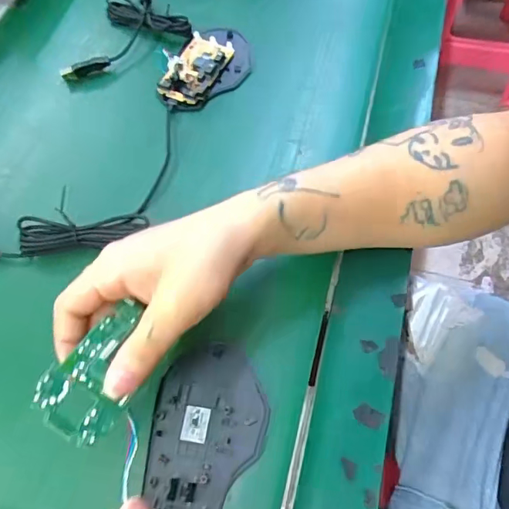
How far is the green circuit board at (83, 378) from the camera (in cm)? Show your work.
Endpoints: (39, 410), (143, 305)
Actual size ≈ 8.4 cm
Apparent size = sqrt((143 - 39)^2 + (410 - 305)^2) = 148 px
Focal length ≈ 470 px
Distance from the camera = focal length * actual size / apparent size = 470 * 8.4 / 148 = 26.7 cm
